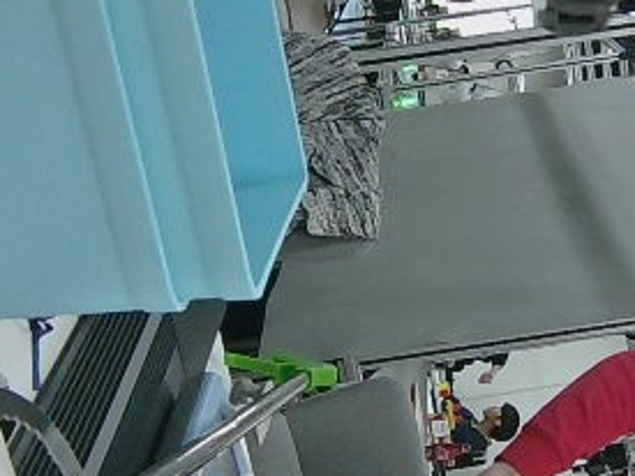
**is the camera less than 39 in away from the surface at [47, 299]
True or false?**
True

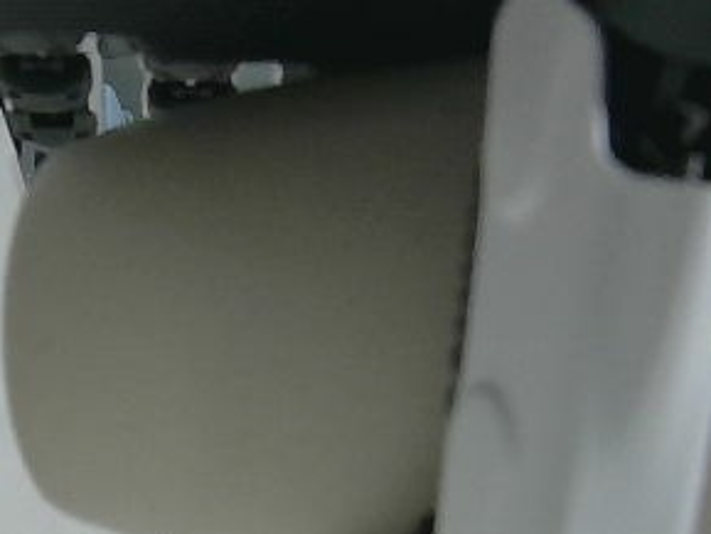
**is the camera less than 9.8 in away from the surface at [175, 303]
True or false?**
True

